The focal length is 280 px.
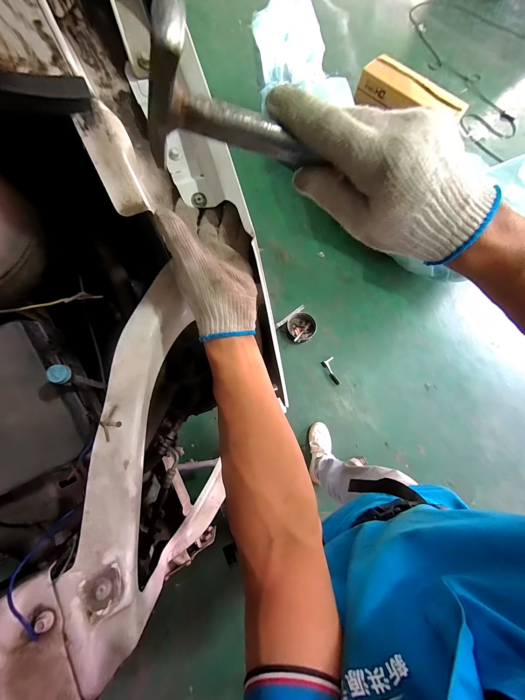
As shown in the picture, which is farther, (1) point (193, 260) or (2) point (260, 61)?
(2) point (260, 61)

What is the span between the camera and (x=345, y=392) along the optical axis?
147.7cm

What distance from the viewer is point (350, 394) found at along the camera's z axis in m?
1.47

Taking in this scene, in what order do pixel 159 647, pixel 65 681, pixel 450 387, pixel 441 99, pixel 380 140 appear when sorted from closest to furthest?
pixel 380 140, pixel 65 681, pixel 159 647, pixel 450 387, pixel 441 99

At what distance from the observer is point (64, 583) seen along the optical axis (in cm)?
27.2

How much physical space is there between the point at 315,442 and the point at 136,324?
1172 millimetres

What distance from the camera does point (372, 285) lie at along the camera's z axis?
5.632ft

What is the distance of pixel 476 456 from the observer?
1.41 meters

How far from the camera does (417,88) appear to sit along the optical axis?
5.432ft

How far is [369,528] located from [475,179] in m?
1.52

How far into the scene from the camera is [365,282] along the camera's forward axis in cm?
172.3

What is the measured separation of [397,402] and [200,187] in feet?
4.94

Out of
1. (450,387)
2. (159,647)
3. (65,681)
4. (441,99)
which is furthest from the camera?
(441,99)

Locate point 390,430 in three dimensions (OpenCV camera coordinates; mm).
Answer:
(667, 420, 1433)

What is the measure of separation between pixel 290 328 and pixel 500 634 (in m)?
1.38

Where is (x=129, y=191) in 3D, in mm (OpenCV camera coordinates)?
(-130, -155, 269)

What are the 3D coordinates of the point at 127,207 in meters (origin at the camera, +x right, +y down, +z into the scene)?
(-0.133, -0.140, 0.271)

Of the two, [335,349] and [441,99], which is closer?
[335,349]

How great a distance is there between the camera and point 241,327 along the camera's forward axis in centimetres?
29.4

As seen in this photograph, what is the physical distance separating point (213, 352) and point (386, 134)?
22.0 centimetres

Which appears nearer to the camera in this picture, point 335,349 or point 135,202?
point 135,202

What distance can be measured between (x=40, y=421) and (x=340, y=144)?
386mm

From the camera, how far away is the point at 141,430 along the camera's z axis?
12.16 inches
